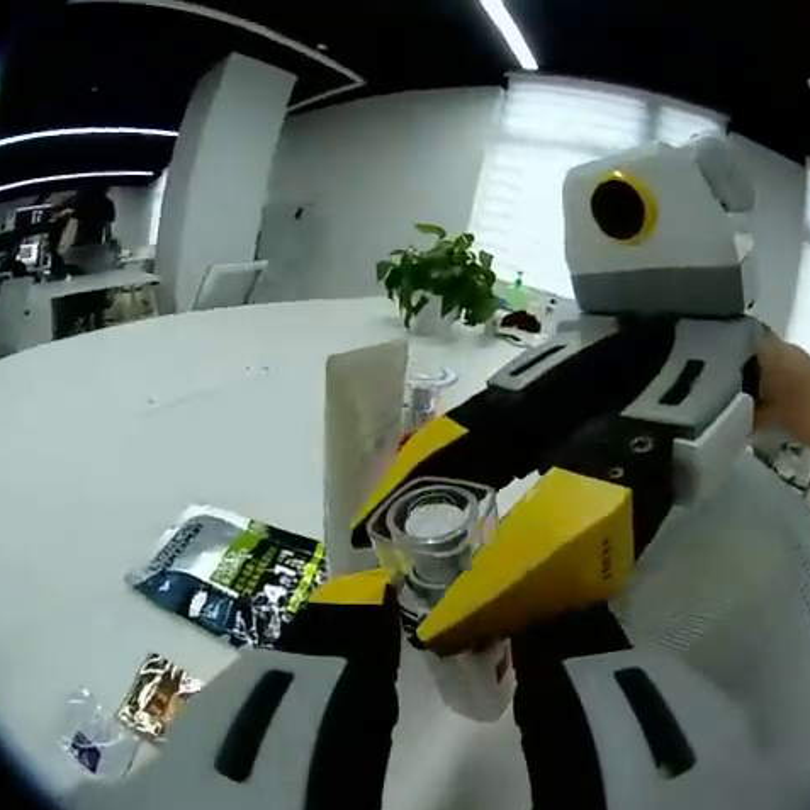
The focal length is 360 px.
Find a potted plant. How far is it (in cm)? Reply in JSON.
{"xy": [438, 284], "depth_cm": 94.9}
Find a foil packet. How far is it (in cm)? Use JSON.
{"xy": [231, 573], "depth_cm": 20.5}
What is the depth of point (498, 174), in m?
2.23
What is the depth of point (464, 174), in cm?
230.8
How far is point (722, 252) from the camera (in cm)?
8.4
